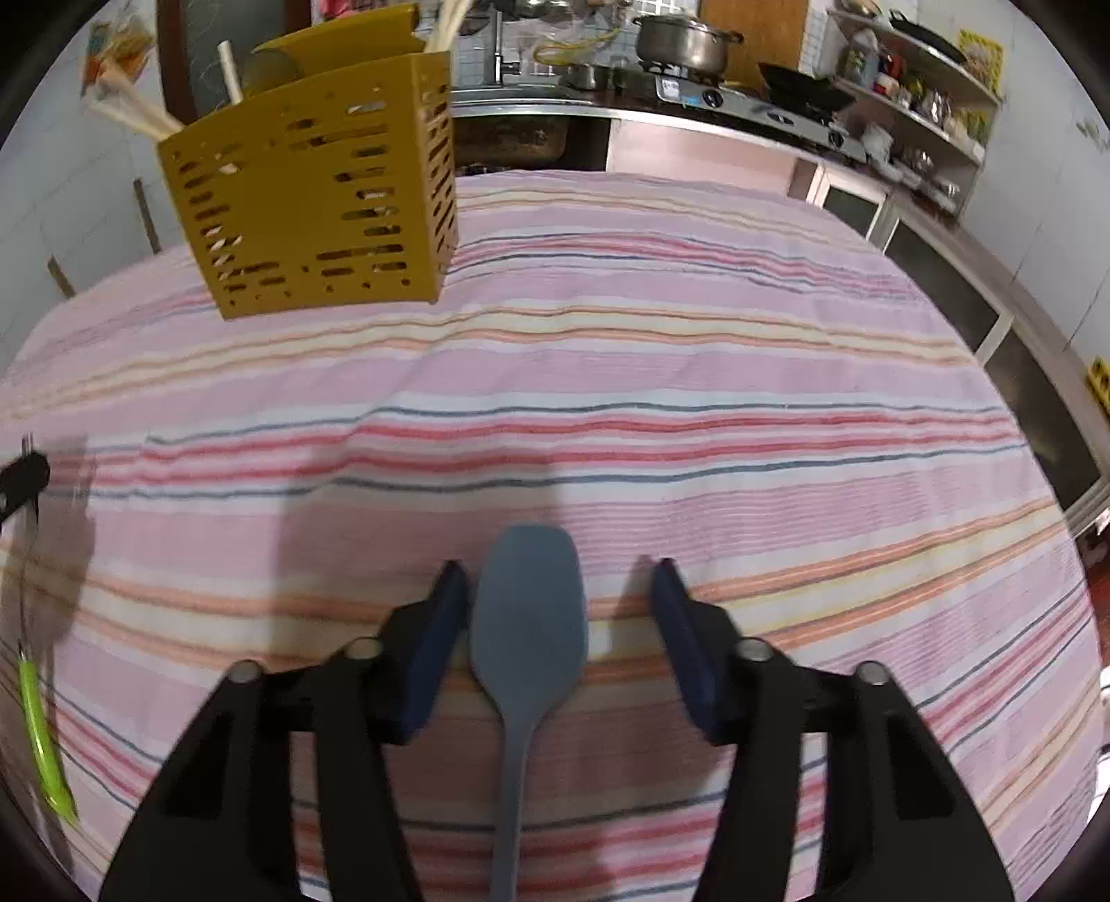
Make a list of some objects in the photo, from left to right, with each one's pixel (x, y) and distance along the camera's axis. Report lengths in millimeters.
1. yellow plastic basket: [334, 186], 148 mm
2. wooden utensil: [528, 631], 110 mm

